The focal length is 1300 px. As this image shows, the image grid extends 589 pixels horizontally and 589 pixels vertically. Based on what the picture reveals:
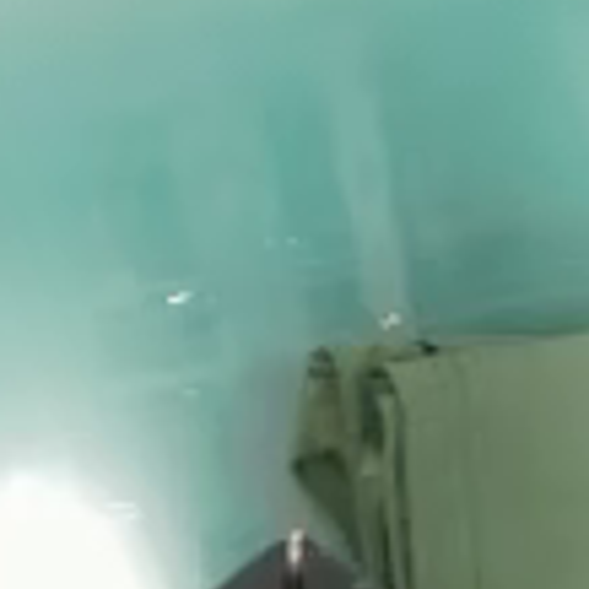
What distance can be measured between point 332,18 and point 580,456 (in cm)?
19.8

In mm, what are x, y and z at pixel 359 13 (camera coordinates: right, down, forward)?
(26, -111, 521)

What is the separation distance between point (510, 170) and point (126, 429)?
17.5cm

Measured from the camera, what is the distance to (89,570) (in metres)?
0.47

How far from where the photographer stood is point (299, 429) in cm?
47.3

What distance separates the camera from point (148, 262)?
1.627 feet

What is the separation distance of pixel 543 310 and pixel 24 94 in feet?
0.71

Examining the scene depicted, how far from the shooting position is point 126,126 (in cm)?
50.8

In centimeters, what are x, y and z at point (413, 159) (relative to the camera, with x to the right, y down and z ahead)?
(4.6, -5.2, 50.1)

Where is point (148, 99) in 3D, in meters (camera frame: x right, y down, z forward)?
(-0.057, -0.076, 0.511)

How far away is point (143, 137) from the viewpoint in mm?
507

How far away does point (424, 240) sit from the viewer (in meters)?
0.49

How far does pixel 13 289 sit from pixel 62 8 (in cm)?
11.6

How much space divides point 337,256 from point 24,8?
16.0 cm

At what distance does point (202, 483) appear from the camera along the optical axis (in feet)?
1.56

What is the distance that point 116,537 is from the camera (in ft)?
1.55

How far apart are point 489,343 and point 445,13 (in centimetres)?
13.6

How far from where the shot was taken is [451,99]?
19.96 inches
